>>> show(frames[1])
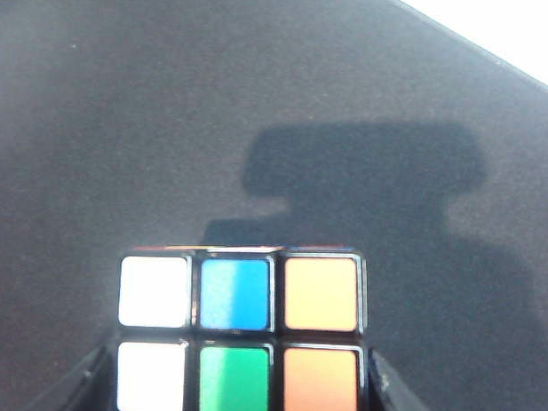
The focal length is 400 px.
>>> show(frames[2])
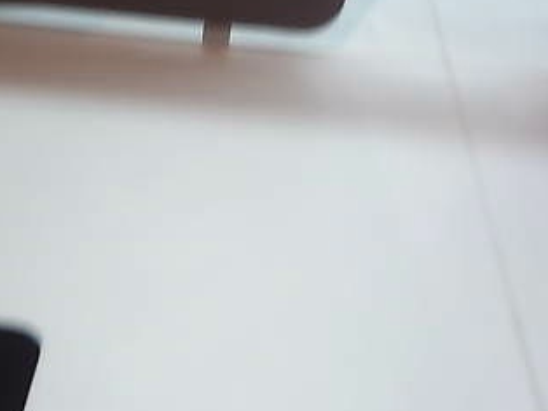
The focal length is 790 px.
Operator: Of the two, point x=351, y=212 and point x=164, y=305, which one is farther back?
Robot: point x=351, y=212
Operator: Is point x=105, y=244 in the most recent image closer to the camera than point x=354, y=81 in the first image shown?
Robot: No.
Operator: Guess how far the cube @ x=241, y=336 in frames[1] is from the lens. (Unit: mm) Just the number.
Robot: 88
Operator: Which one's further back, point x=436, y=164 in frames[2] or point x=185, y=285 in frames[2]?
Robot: point x=436, y=164 in frames[2]
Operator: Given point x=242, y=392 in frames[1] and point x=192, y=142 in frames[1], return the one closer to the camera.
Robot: point x=242, y=392 in frames[1]
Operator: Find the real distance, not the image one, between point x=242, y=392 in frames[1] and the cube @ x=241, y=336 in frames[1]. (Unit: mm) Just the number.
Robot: 11
